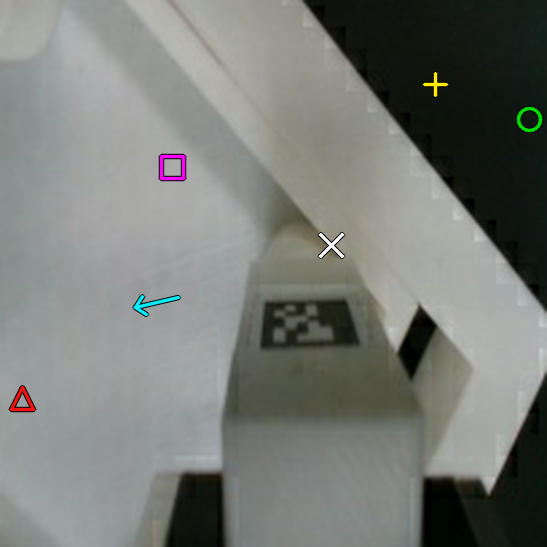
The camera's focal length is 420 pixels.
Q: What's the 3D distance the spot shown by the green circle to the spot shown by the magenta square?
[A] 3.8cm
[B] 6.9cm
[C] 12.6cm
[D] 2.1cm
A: C
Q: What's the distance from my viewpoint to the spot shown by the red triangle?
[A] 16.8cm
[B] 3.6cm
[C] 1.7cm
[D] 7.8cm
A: A
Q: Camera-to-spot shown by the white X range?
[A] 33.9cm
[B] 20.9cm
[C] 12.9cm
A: C
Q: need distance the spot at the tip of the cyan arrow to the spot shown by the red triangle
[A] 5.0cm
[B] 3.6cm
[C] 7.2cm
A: A
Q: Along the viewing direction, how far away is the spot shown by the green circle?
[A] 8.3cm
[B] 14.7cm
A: B
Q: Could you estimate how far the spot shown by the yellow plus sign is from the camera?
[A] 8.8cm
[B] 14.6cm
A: B
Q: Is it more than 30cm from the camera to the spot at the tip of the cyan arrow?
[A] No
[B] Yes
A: A
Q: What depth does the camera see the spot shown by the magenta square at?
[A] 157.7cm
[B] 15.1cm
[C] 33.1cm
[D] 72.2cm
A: B
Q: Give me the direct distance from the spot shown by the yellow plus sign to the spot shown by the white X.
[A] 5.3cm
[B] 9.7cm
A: A
